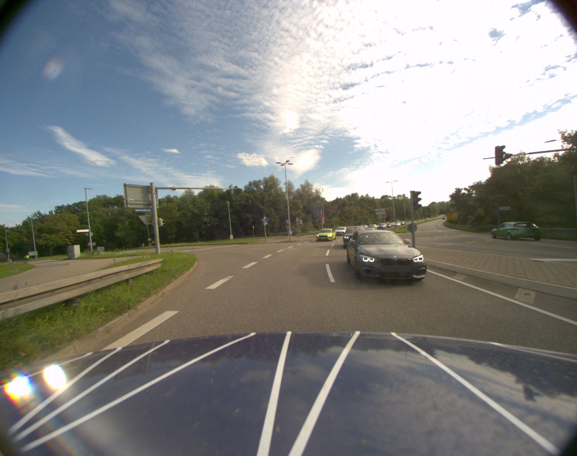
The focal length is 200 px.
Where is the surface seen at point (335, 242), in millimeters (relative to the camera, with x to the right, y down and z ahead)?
(5017, 1321, 22232)

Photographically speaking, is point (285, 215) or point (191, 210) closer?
point (191, 210)

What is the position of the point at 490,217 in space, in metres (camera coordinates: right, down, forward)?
(30.62, -2.00, 30.89)

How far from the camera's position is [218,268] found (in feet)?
29.3

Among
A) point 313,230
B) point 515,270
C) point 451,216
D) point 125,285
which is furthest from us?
point 451,216

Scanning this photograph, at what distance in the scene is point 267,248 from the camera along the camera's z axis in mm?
18547

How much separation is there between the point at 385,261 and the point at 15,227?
117 m

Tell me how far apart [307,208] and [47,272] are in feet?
204

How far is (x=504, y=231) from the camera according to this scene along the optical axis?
1690cm

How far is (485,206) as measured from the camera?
3242cm

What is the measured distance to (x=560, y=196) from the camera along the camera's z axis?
2056 centimetres

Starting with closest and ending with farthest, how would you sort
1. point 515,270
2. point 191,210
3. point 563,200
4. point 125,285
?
point 125,285 → point 515,270 → point 563,200 → point 191,210

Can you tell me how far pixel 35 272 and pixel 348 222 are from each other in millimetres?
68589

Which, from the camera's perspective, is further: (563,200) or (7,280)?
(563,200)

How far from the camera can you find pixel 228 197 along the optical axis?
4841cm

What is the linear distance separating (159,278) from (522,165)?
147 ft

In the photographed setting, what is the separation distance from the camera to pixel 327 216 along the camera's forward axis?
217 feet

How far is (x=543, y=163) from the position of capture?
1038 inches

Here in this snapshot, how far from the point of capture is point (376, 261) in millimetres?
6011

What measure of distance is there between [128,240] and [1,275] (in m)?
56.9

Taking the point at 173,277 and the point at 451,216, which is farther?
the point at 451,216

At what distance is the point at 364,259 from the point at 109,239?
90166mm

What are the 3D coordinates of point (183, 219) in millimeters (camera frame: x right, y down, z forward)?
(-23171, -2340, 44205)
